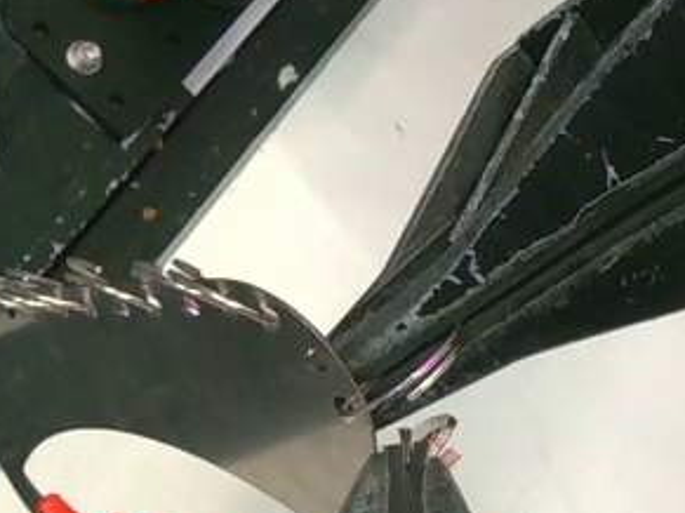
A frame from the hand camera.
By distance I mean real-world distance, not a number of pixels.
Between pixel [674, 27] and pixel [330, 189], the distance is 38.7 centimetres.
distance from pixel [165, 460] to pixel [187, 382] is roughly 27.6 centimetres
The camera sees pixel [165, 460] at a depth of 43.7 centimetres.
